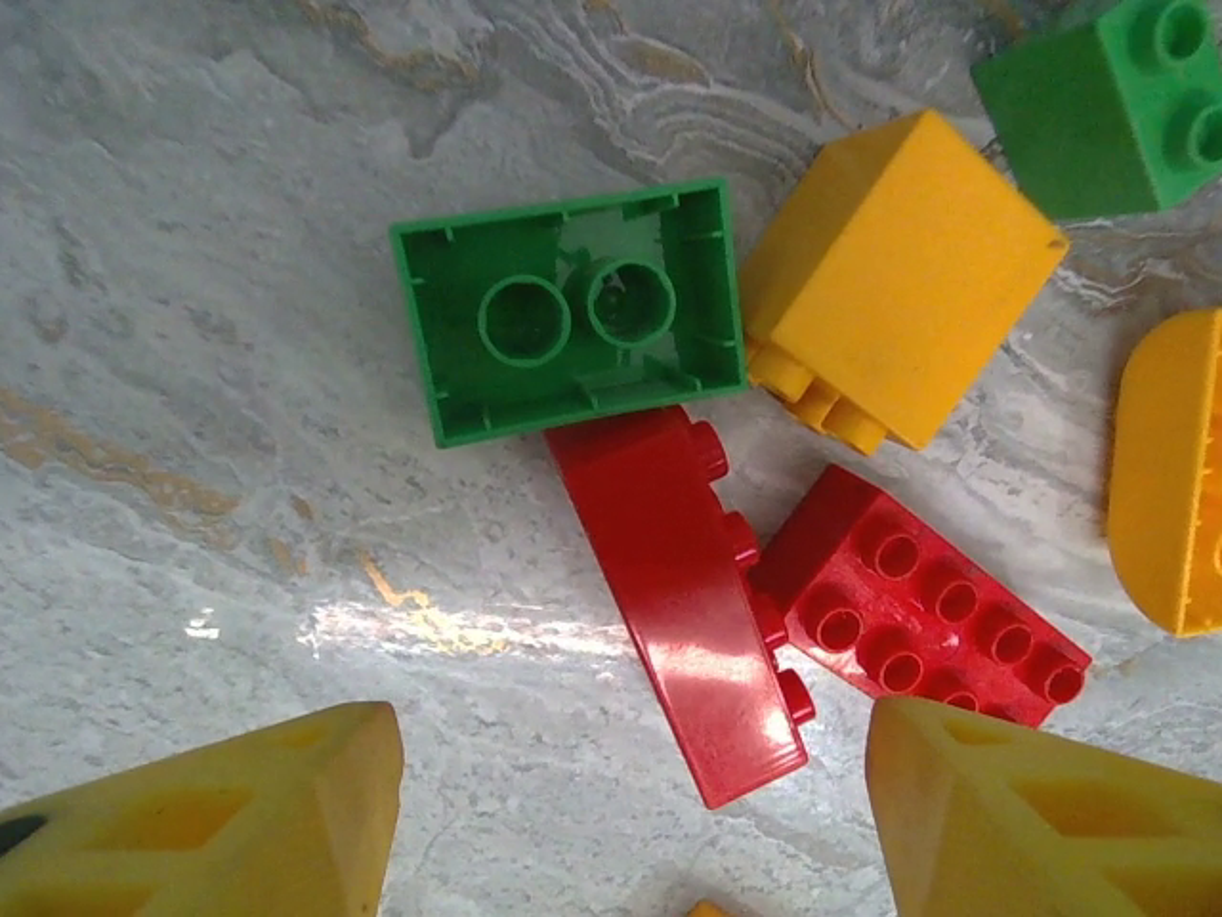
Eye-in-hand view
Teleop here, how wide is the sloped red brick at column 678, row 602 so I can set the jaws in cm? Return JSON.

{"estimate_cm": 2.1}

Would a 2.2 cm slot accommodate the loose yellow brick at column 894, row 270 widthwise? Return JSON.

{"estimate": false}

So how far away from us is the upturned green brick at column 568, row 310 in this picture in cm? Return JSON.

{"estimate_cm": 10.9}

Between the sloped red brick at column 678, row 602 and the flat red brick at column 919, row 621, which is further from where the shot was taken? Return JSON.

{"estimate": "flat red brick"}

